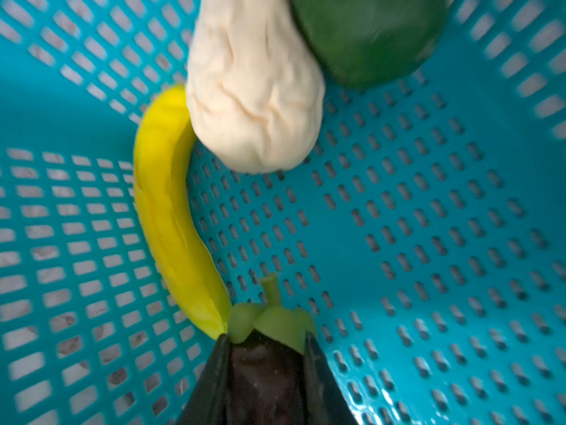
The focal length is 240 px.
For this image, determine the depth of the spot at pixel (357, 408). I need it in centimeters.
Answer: 13.4 centimetres
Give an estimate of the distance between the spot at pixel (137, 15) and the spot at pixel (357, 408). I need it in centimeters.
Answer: 22.9 centimetres
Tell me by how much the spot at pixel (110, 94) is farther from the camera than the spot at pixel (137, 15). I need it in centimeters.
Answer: 2.5 centimetres
